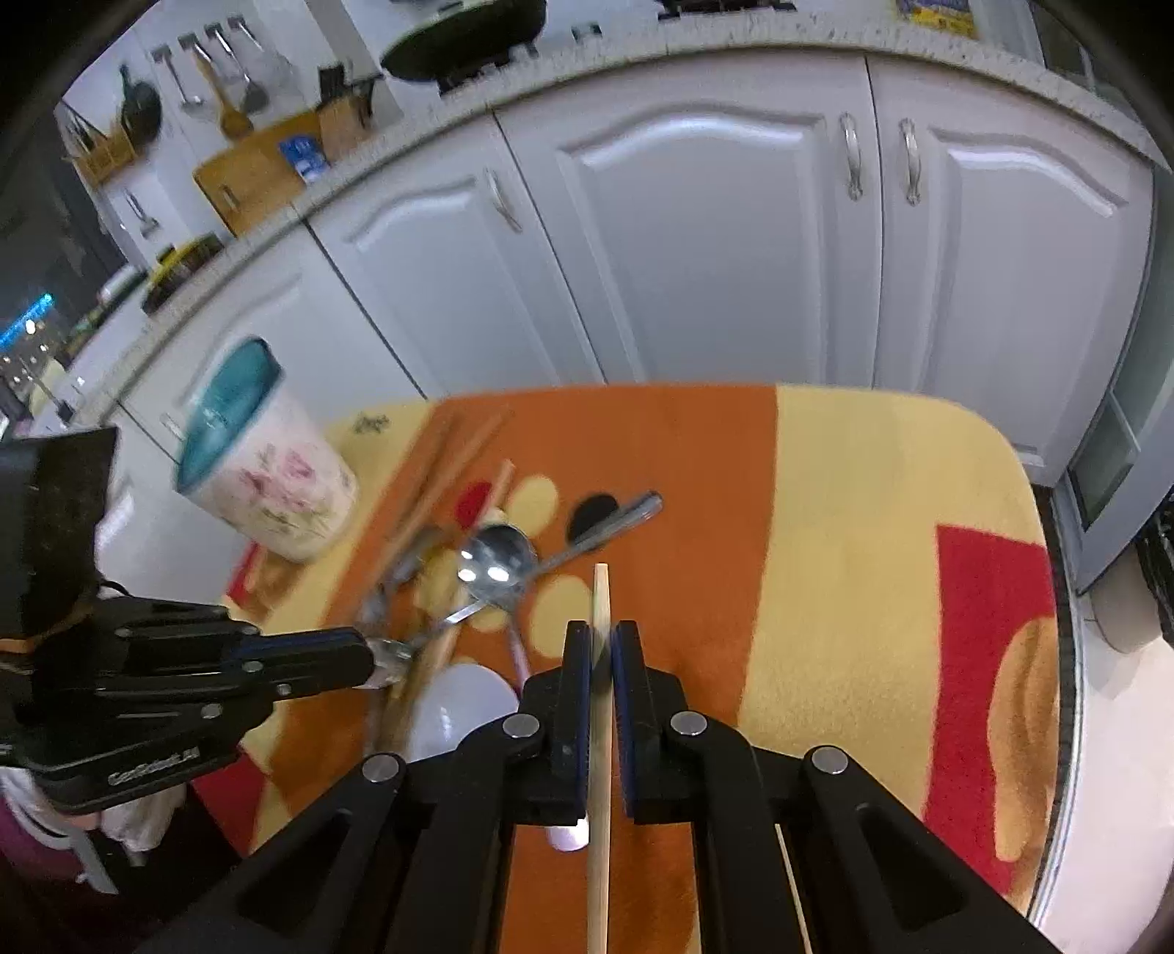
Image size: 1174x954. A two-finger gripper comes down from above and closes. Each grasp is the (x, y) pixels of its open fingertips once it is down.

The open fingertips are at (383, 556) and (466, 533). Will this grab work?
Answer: No

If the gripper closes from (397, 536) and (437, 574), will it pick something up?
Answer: Yes

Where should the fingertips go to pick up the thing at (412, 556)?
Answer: [[398, 527], [436, 585]]

